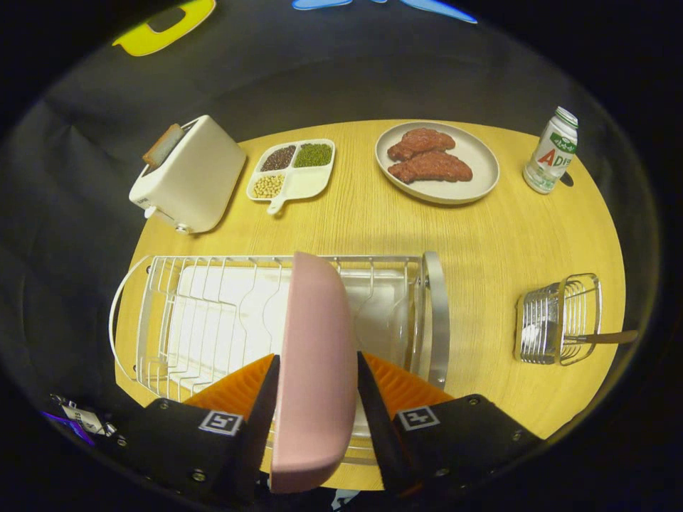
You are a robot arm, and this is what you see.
distance from camera to pixel (491, 267): 25.7 cm
pixel (399, 121) observed depth: 41.7 cm
farther from viewpoint pixel (465, 186) vs pixel (498, 301): pixel (465, 186)
camera range to pixel (478, 407): 6.0 cm
